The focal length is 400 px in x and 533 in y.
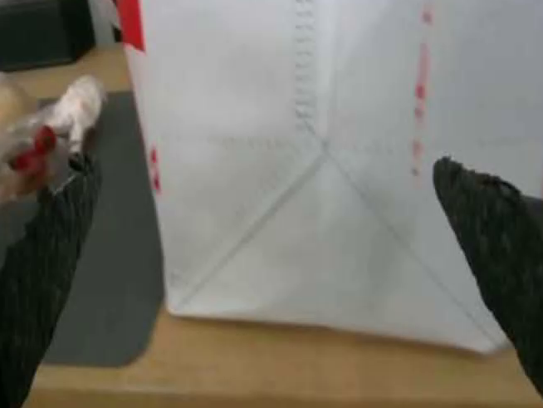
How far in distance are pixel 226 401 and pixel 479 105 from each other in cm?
17.4

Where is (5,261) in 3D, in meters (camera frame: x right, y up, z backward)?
(-0.051, -0.008, -0.074)

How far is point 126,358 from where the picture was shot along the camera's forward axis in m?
0.253

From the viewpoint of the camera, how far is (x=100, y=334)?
0.883 feet

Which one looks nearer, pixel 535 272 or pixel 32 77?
pixel 535 272

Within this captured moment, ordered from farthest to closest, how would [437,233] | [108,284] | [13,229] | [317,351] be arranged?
[108,284] > [317,351] > [437,233] > [13,229]

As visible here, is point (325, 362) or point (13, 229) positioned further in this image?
point (325, 362)

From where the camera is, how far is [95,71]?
0.684 m

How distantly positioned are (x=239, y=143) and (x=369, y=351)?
0.119 metres

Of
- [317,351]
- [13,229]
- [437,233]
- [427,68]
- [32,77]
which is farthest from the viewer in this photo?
[32,77]

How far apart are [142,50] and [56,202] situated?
136 millimetres

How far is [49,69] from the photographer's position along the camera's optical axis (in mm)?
721

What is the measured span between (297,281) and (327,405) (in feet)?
0.173

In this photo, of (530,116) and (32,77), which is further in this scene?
(32,77)

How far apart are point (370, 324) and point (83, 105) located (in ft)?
1.290

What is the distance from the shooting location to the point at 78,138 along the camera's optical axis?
0.452 m

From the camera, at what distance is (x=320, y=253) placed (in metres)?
0.225

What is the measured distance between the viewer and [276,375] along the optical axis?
0.785ft

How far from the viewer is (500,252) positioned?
10.2 cm

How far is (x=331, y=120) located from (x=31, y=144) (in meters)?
0.344

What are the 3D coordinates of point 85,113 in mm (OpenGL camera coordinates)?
(-226, 82, -468)

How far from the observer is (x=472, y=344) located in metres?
0.234

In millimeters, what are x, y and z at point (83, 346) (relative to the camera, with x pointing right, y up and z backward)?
(-125, -71, -263)
